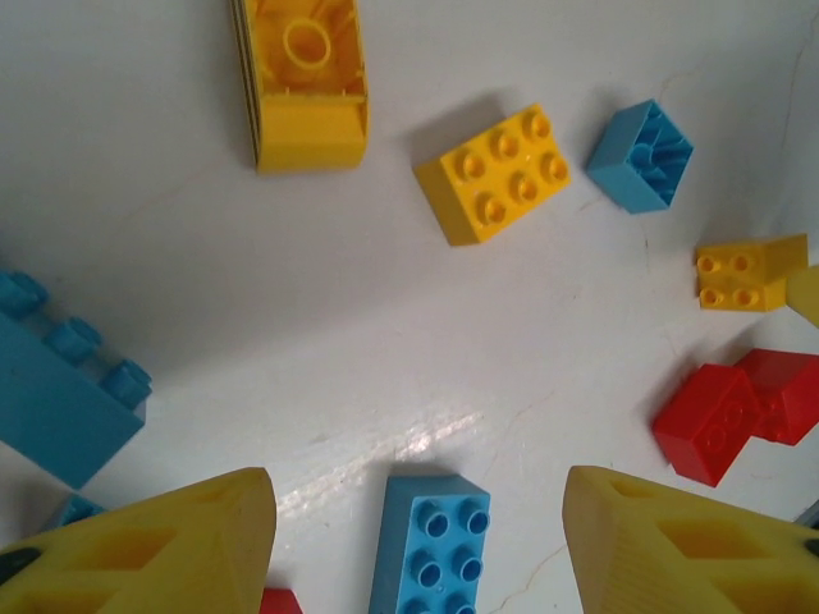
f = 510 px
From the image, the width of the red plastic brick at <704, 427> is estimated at 0.038 m.
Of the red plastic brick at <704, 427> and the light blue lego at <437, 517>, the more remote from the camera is the red plastic brick.
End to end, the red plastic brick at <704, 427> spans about 0.056 m.
